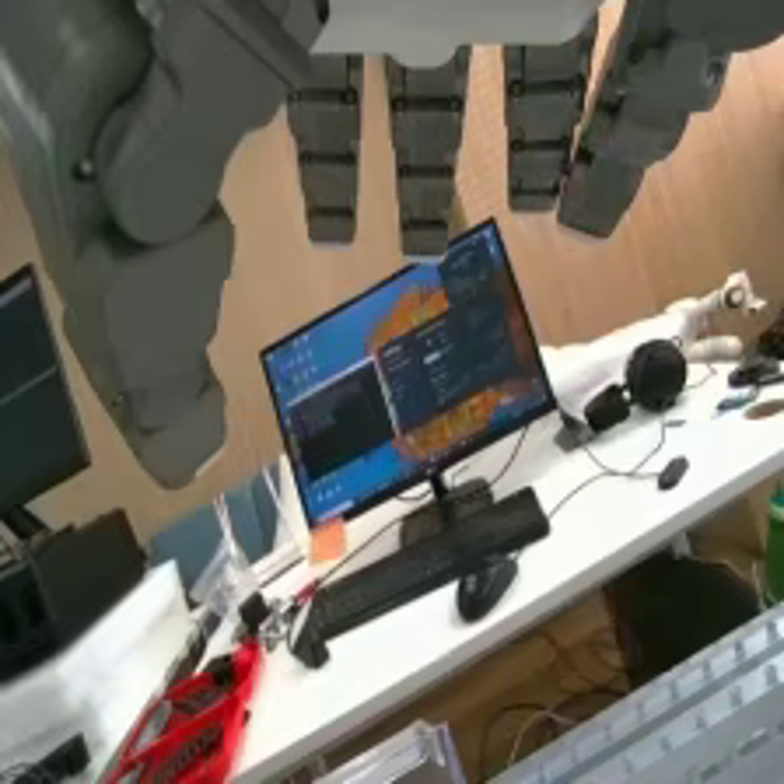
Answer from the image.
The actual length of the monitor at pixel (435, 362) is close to 0.54 m.
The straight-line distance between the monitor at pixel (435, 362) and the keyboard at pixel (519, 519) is 0.31 m.
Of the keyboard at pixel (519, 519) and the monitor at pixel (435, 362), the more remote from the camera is the monitor.
